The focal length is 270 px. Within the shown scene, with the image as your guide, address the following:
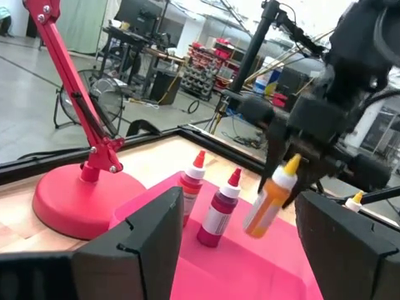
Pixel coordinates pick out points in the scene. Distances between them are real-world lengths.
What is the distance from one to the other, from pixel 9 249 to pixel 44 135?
2.218 m

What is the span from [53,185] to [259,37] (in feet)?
2.924

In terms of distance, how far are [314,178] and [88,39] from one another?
4569 mm

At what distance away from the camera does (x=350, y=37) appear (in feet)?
0.786

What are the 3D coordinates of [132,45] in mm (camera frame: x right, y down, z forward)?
(-875, -1360, 3576)

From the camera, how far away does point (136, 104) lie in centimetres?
357.8

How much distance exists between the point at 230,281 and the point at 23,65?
422.8 cm

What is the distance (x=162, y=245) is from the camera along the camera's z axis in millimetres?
76

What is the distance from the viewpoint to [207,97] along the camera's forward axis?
420.0 cm

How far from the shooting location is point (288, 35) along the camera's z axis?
3.588 ft

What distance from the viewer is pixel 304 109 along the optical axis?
0.269 metres

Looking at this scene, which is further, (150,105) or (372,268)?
(150,105)

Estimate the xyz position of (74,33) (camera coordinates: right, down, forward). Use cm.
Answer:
(-183.2, -170.7, 408.2)

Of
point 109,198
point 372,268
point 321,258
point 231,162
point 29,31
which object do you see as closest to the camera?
point 372,268

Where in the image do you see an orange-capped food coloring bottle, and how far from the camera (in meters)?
(273, 198), 0.322 meters

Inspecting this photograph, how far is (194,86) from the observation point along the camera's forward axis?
4241 millimetres

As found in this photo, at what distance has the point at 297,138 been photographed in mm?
299
